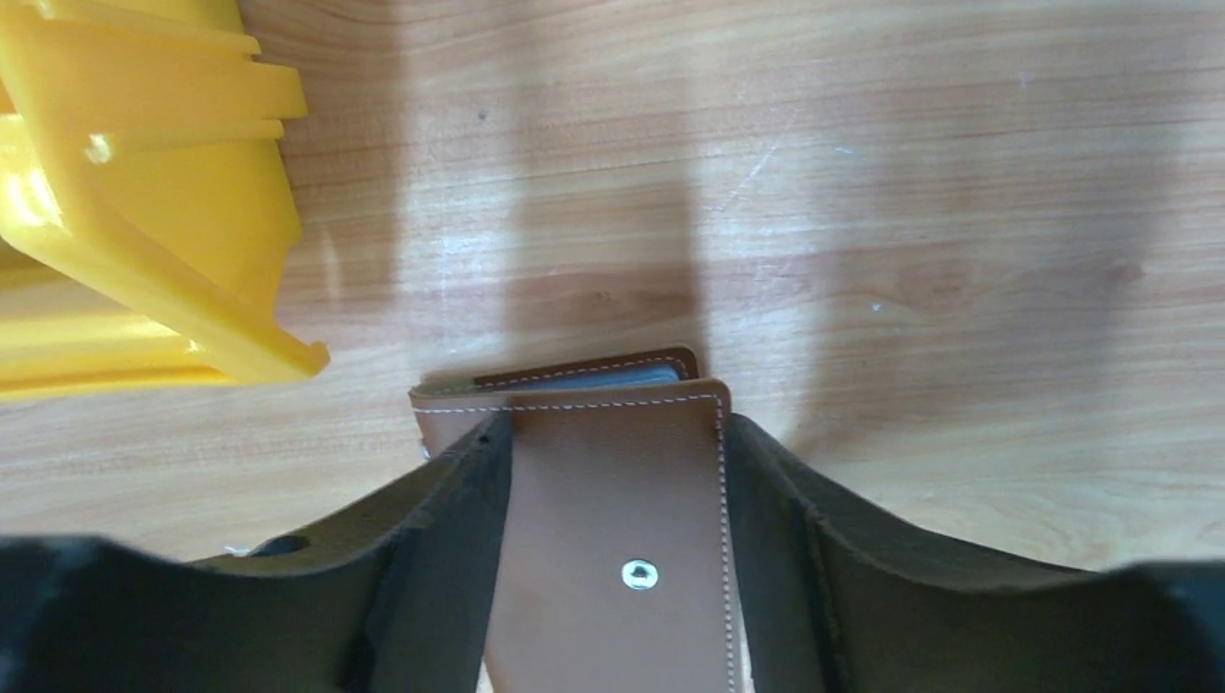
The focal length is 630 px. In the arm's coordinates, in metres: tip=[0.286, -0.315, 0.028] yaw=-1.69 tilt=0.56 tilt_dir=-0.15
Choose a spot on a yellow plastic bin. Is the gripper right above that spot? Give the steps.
Yellow plastic bin: pixel (150, 230)
Where the gripper would land: (617, 424)
Offset right in the picture ≈ -0.068 m
Offset up in the picture ≈ 0.052 m
Picture right, in the arm's axes = (cos(yaw), sin(yaw)) = (cos(-1.69), sin(-1.69)) = (-0.119, -0.993)
Picture up, in the arm's axes = (-sin(yaw), cos(yaw)) = (0.993, -0.119)
Move = offset right · picture right + offset up · picture up = -0.068 · (-0.119, -0.993) + 0.052 · (0.993, -0.119) = (0.060, 0.061) m
New position = tip + move = (0.286, -0.315) + (0.060, 0.061) = (0.346, -0.254) m
Distance to move = √(0.060² + 0.061²) = 0.086 m
Lined up (within 0.02 m)? 0.086 ≥ 0.02, so no
